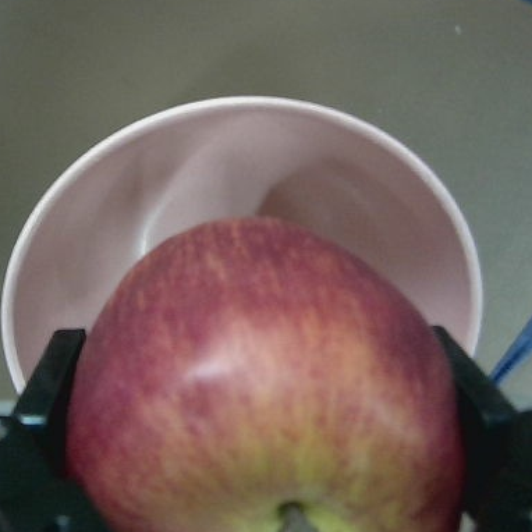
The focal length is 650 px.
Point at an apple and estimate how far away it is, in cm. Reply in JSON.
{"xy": [261, 383], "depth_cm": 10.2}
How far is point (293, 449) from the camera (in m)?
0.100
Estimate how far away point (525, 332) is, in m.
0.231
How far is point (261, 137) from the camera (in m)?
0.196
